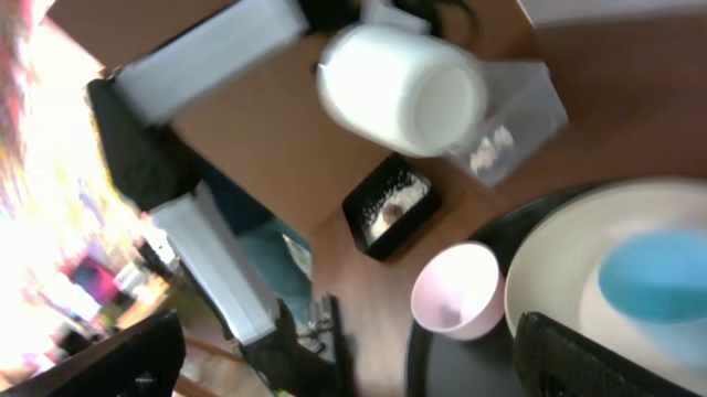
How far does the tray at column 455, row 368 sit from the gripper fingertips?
370 mm.
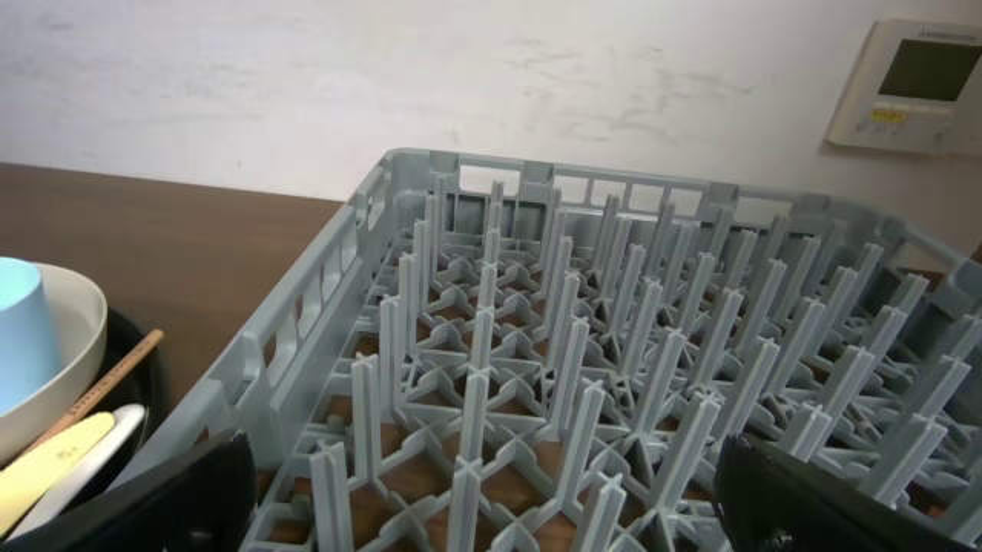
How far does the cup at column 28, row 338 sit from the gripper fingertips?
297 mm.
